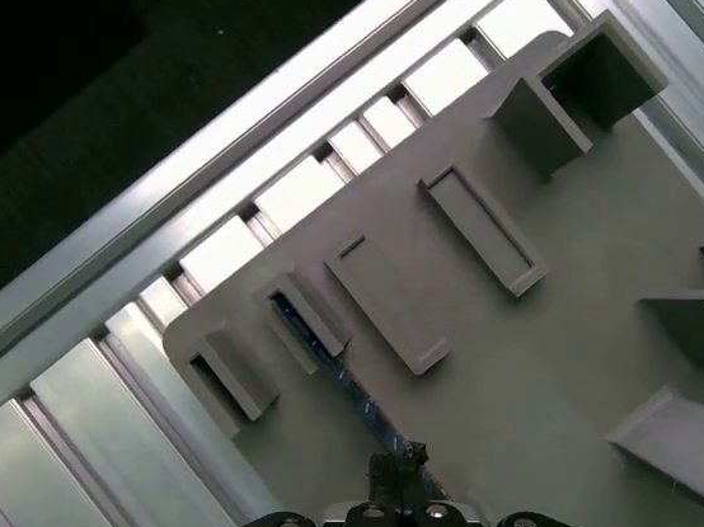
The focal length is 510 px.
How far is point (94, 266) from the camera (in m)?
0.207
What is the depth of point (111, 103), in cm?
103.6
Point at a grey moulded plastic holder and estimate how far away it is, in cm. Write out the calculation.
Pixel: (486, 226)
Opposite edges: (440, 172), (533, 284)
Span in the image = sqrt((533 - 440)^2 + (284 - 172)^2) = 146 px
Real span ≈ 5.4 cm
Depth = focal length * real span / span in the image = 510 * 5.4 / 146 = 18.9 cm
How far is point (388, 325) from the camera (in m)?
0.188
